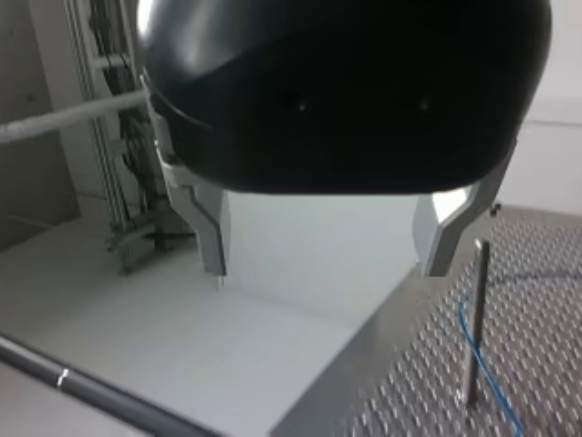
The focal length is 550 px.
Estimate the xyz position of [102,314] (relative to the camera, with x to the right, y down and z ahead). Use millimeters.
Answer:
(-650, 330, 1894)

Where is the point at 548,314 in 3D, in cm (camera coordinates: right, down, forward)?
(28.0, 10.4, 60.3)

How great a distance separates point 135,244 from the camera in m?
2.24

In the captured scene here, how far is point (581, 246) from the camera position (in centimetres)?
74.5

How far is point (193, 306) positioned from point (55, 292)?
1.854 feet

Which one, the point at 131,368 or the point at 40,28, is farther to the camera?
the point at 40,28

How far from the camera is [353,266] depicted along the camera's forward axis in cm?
166.8

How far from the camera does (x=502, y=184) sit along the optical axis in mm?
1354

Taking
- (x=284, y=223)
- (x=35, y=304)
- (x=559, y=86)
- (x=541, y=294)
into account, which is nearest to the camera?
(x=541, y=294)

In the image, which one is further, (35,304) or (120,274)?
(120,274)

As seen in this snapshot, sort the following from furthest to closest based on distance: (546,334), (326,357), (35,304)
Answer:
(35,304) > (326,357) > (546,334)

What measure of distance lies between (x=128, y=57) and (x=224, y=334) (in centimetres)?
105.6

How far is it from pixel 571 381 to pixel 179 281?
1722 millimetres

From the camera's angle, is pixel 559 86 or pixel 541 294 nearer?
pixel 541 294

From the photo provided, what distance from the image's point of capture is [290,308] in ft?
6.10

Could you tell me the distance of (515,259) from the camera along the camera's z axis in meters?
0.72

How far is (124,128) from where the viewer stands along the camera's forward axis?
6.737 feet

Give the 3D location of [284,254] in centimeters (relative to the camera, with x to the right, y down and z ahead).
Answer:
(-2.1, 11.6, 180.2)

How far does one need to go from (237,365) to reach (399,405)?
3.838 feet

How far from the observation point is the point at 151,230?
2194 mm

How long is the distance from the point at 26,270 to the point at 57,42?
3.055 ft

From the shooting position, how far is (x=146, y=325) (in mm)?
1822

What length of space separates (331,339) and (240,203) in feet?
1.75
